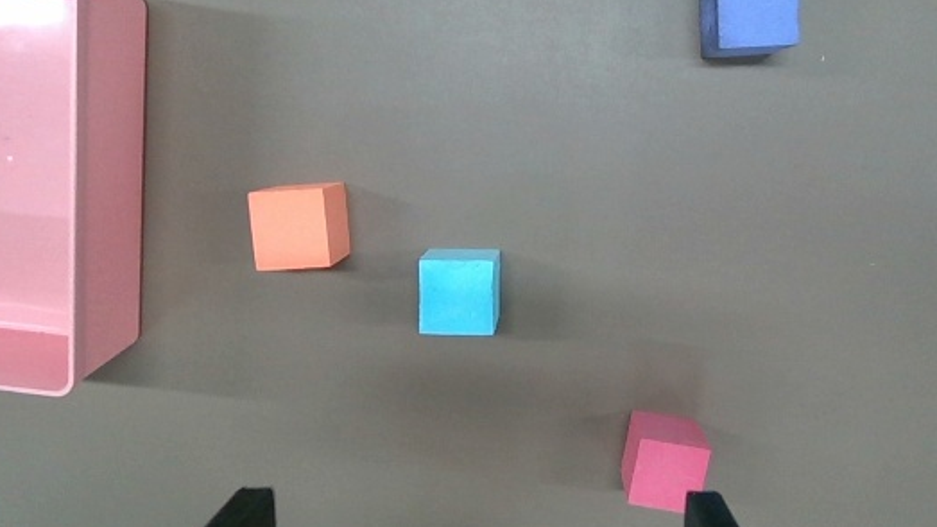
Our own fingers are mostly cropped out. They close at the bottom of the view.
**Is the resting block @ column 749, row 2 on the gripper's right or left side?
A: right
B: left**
A

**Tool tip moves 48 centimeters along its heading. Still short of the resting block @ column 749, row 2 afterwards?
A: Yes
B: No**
B

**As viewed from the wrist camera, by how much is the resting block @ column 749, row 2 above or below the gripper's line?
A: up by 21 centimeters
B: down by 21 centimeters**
A

